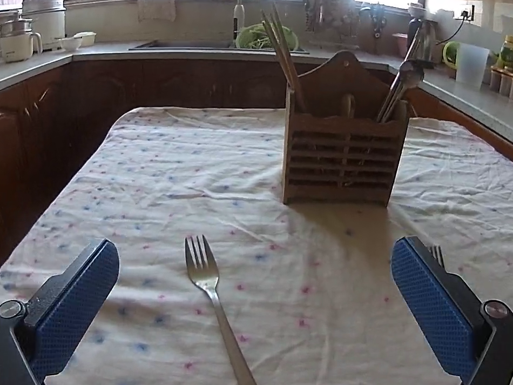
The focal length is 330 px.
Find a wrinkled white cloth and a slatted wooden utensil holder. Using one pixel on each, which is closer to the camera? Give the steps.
Wrinkled white cloth: at (350, 378), depth: about 18.9 cm
Slatted wooden utensil holder: at (335, 158), depth: about 38.9 cm
Depths: 18.9 < 38.9
Closer: wrinkled white cloth
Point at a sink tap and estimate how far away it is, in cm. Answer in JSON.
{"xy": [239, 6], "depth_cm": 166.4}
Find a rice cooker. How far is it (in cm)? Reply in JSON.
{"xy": [47, 12], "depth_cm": 143.0}
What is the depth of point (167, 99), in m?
1.419
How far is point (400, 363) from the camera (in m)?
0.196
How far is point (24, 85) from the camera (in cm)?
100.3
